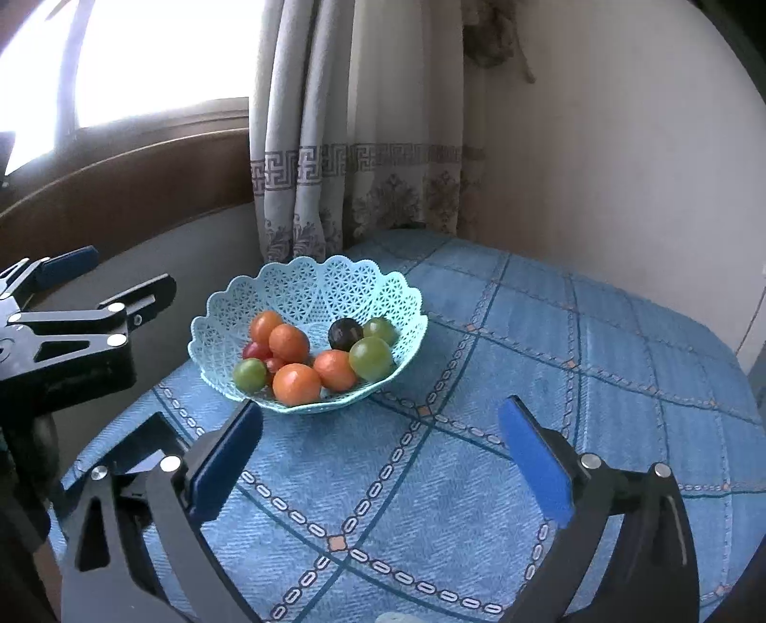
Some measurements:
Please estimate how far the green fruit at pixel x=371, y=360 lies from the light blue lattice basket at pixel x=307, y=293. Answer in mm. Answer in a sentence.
The direct distance between the green fruit at pixel x=371, y=360 and the light blue lattice basket at pixel x=307, y=293 works out to 157 mm.
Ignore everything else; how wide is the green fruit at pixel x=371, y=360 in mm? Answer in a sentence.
A gripper closing on the green fruit at pixel x=371, y=360 needs an opening of about 32 mm.
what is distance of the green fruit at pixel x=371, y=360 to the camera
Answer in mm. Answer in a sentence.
The distance from the camera to the green fruit at pixel x=371, y=360 is 220 mm.
